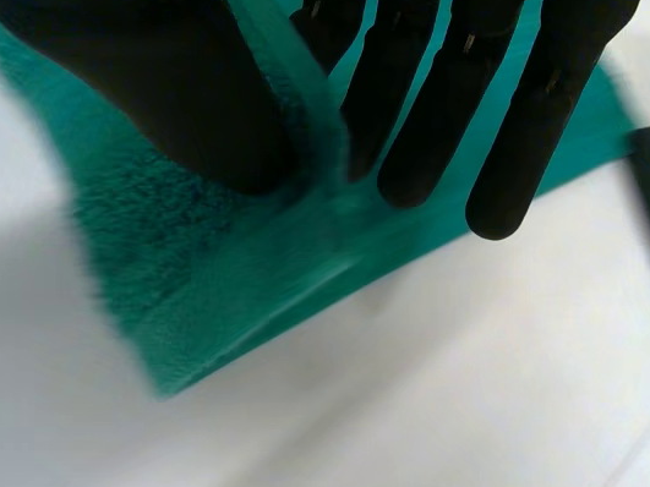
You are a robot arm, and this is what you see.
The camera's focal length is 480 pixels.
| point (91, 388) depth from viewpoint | 174 millimetres |
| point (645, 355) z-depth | 236 millimetres |
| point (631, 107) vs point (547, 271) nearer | Point (547, 271) |
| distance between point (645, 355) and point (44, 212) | 277 millimetres |
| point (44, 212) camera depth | 177 millimetres |
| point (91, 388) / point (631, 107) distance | 314 millimetres |
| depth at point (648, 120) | 284 millimetres |
